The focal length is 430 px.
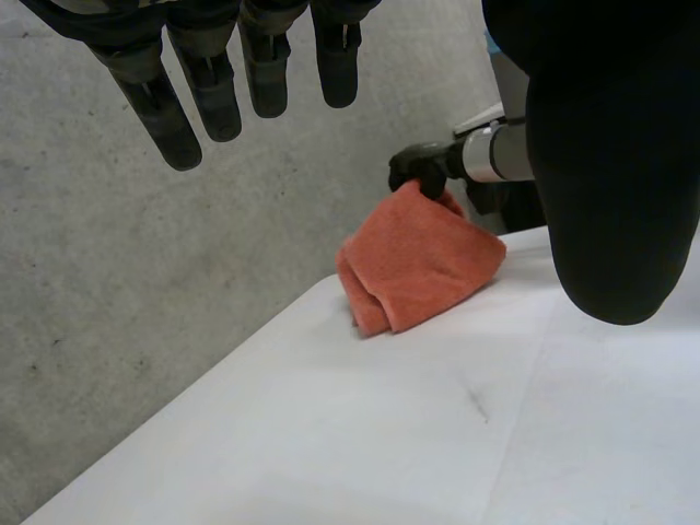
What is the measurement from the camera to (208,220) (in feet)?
2.56

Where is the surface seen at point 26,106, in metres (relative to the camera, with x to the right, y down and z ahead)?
(-0.448, -0.221, 0.588)

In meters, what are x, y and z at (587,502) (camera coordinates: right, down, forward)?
(0.136, 0.136, 0.245)

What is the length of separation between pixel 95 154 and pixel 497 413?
65.7 centimetres

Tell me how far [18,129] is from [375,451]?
621 millimetres

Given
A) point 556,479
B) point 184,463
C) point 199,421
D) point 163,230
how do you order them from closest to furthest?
point 556,479 → point 184,463 → point 199,421 → point 163,230

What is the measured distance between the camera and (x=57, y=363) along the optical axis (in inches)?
22.33

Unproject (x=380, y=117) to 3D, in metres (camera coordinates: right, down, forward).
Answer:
(0.087, -0.446, 1.285)

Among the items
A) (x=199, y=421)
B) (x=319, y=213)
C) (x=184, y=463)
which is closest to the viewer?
(x=184, y=463)

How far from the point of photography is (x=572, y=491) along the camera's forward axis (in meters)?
0.26

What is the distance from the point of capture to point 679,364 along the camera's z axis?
0.31 m

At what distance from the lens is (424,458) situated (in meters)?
0.33

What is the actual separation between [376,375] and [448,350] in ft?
0.27

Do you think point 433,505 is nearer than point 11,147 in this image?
Yes

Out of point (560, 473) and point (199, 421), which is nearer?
point (560, 473)

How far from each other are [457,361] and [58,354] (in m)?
0.52

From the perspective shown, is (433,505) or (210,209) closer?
(433,505)

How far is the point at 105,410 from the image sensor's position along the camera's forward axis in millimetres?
601

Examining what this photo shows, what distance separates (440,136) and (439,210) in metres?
1.14

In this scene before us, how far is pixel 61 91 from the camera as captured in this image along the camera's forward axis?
62.5cm

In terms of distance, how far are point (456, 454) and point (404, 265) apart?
27.4cm

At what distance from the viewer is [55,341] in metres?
0.57

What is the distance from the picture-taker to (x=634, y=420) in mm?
283
